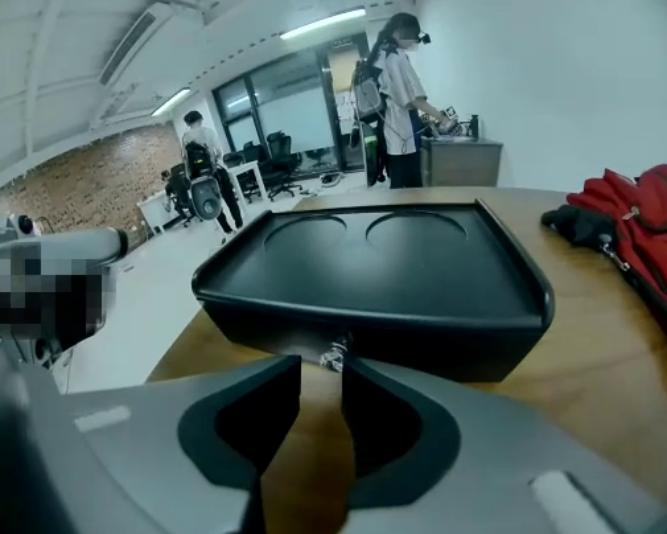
front-most of point [482, 194], point [275, 164]: point [482, 194]
point [301, 337] depth (cm): 13
point [428, 309] range from camera (cm): 10
nearer to lens (point [495, 183] / point [278, 176]): point [495, 183]
